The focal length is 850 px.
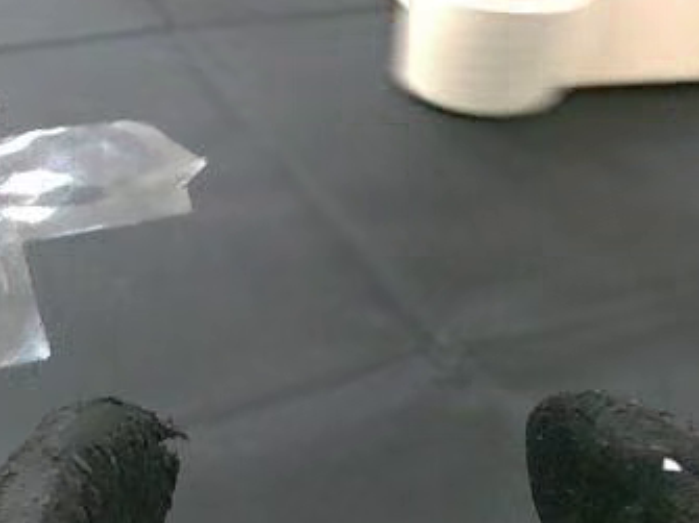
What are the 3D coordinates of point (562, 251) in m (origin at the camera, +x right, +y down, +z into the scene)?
(0.058, -0.002, 0.238)

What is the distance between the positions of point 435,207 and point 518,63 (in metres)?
0.063

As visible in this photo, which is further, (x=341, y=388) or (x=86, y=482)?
(x=341, y=388)

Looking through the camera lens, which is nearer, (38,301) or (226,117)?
(38,301)

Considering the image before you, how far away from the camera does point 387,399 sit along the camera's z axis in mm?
186

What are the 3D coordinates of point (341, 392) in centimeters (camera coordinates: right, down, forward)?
(-0.2, 2.9, 18.6)

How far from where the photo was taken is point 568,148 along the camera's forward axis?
0.927 ft

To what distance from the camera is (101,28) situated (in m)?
0.326

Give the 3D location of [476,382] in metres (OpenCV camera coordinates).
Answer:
(0.029, 0.028, 0.193)

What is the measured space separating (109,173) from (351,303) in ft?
0.273

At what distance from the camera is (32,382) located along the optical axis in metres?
0.177

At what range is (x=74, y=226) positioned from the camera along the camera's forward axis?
22.1 cm

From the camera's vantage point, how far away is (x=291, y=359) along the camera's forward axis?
0.194 metres

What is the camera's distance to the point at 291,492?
162 millimetres

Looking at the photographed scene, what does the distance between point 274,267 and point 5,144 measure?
9.4cm

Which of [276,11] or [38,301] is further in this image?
[276,11]

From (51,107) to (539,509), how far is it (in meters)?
0.220

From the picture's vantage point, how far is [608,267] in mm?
234

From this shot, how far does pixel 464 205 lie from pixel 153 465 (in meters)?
0.173

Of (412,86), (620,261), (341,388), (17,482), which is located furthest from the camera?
(412,86)

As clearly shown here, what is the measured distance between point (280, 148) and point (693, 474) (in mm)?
206

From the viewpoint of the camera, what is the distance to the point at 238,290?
0.694ft

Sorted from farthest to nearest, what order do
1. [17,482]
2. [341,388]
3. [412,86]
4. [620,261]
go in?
1. [412,86]
2. [620,261]
3. [341,388]
4. [17,482]
